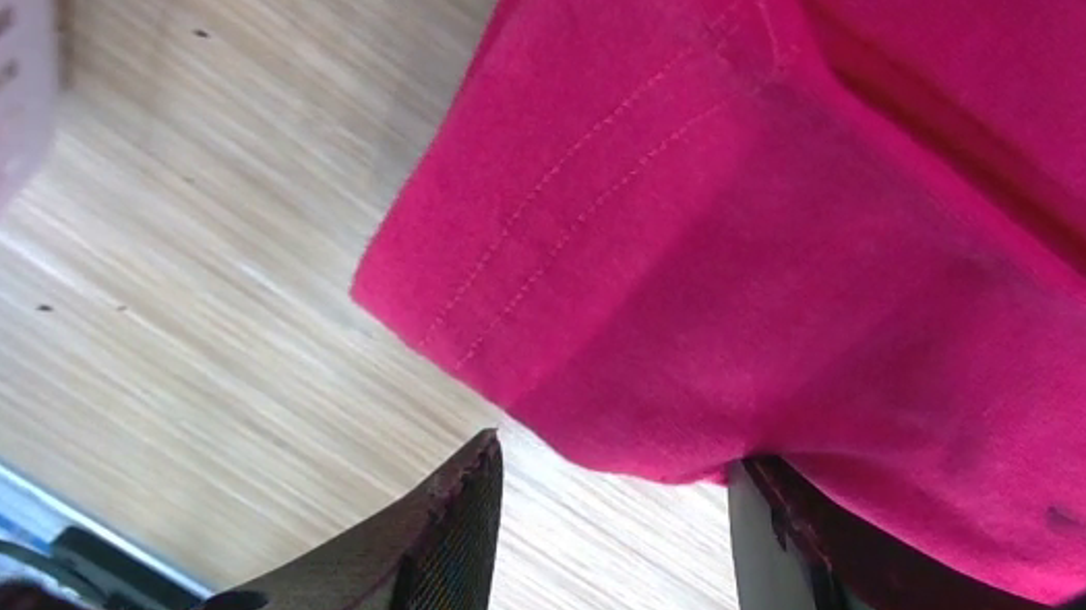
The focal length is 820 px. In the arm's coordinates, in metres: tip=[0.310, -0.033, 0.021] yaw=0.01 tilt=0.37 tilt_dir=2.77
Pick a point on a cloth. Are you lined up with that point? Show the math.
Cloth: at (873, 170)
Going straight down, the gripper lands at: (621, 459)
Gap right in the picture ≈ 0.033 m
Gap up in the picture ≈ 0.069 m
Picture right, in the arm's axes = (cos(yaw), sin(yaw)) = (cos(0.01), sin(0.01)) = (1.000, 0.010)
Picture up, in the arm's axes = (-sin(yaw), cos(yaw)) = (-0.010, 1.000)
Move = gap right × picture right + gap up × picture up = 0.033 × (1.000, 0.010) + 0.069 × (-0.010, 1.000) = (0.032, 0.069) m
Goal = tip + move = (0.310, -0.033) + (0.032, 0.069) = (0.342, 0.036) m
Distance to move = √(0.032² + 0.069²) = 0.076 m
Lined up (within 0.02 m)? 0.076 ≥ 0.02, so no
